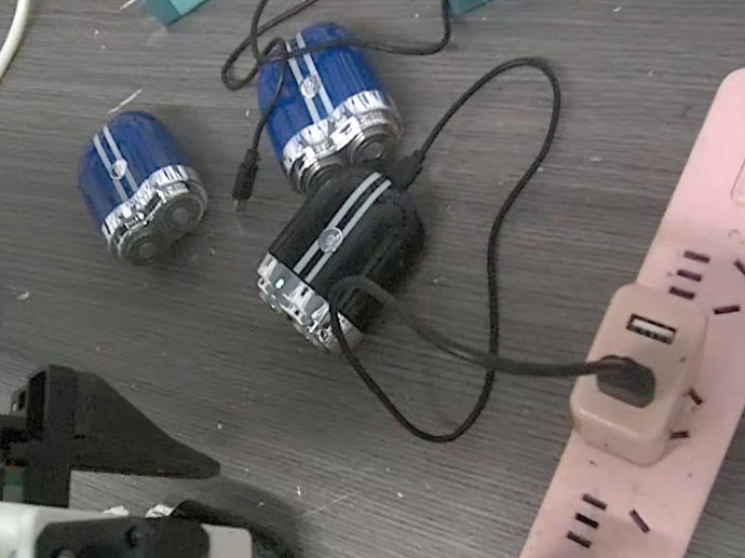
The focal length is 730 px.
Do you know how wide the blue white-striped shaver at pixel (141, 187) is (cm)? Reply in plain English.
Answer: Maybe 5.6 centimetres.
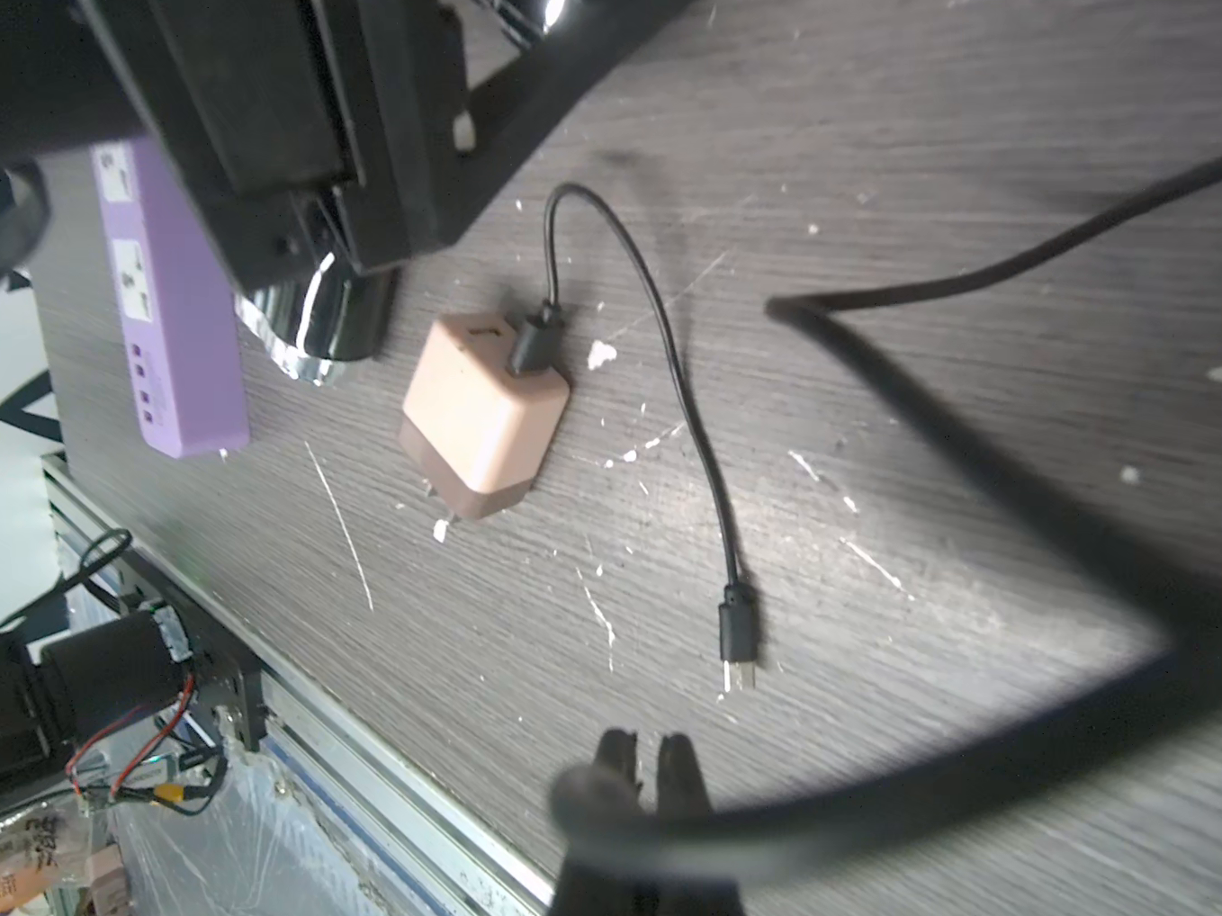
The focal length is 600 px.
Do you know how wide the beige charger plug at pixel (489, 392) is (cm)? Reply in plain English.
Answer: Maybe 4.5 centimetres.
